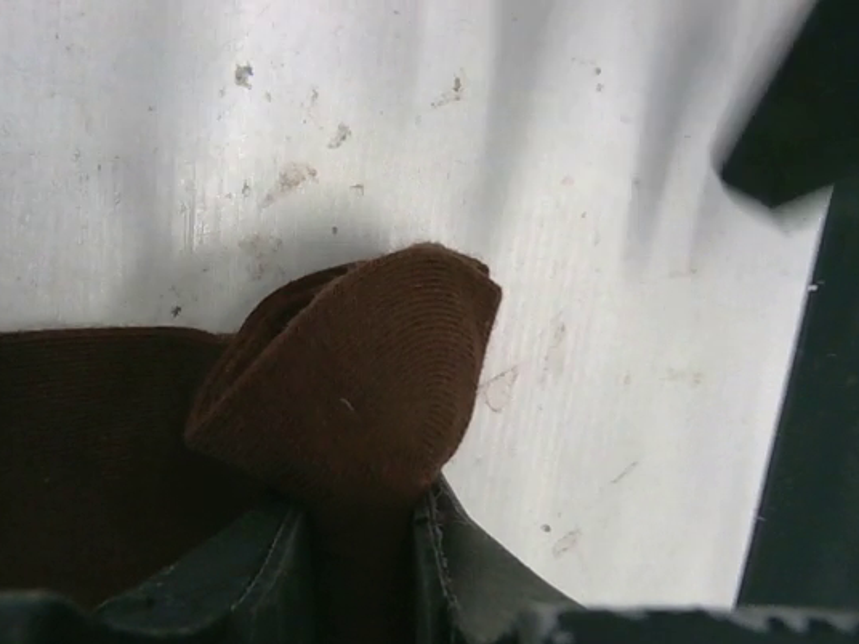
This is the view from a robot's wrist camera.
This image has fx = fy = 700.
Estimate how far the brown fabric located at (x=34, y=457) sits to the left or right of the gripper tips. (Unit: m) 0.055 m to the left
